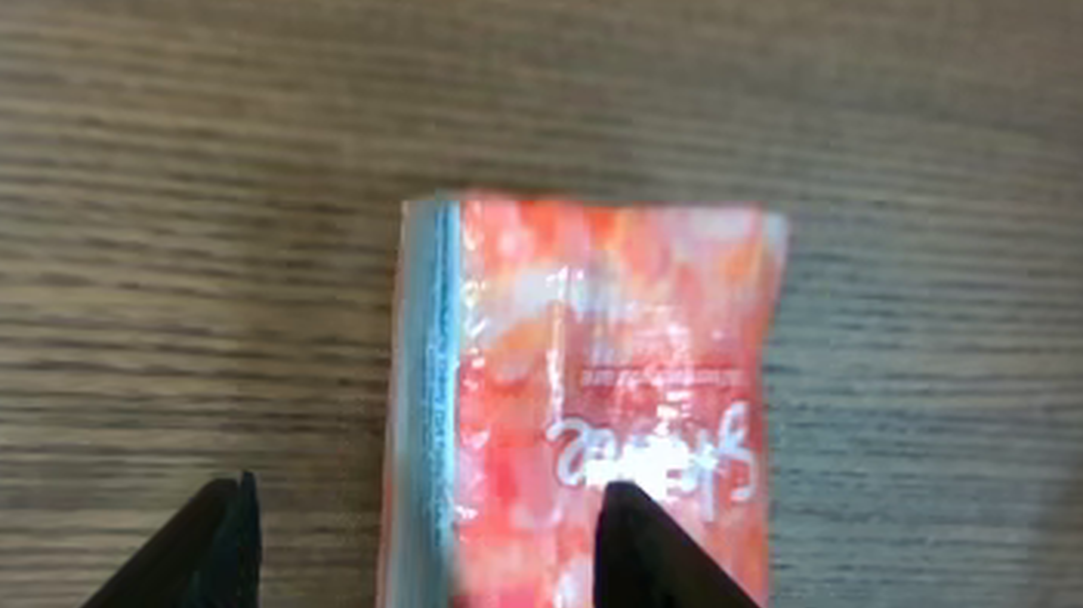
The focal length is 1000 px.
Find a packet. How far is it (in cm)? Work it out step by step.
Position in the image: (581, 313)
Endpoints: (388, 453), (767, 473)
Apparent size = √((767 − 388)² + (473 − 453)²) = 380 px
Real size ≈ 5.1 cm
Distance from the camera = focal length × real size ÷ apparent size = 1000 × 5.1 ÷ 380 = 13.4 cm
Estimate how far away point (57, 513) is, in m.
0.134
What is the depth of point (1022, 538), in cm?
18.0
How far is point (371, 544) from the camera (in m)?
0.147
